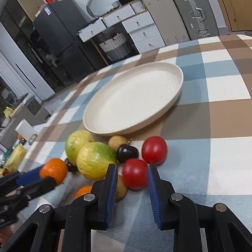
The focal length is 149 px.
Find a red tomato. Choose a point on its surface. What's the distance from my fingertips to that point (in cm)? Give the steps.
Where the fingertips would meet: pixel (132, 174), depth ~ 12.9 cm
Red tomato: pixel (135, 176), depth ~ 13.9 cm
Forward = object depth - fingertip depth = 13.9 - 12.9 = 1.0 cm
Right of the fingertips ~ 0.3 cm
Down from the fingertips ~ 0.4 cm
Straight-line distance = sqrt(forward**2 + right**2 + down**2) = sqrt(1.0**2 + 0.3**2 + 0.4**2) = 1.1 cm
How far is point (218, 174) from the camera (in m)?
0.12
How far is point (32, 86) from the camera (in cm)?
277.4
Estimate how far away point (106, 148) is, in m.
0.17
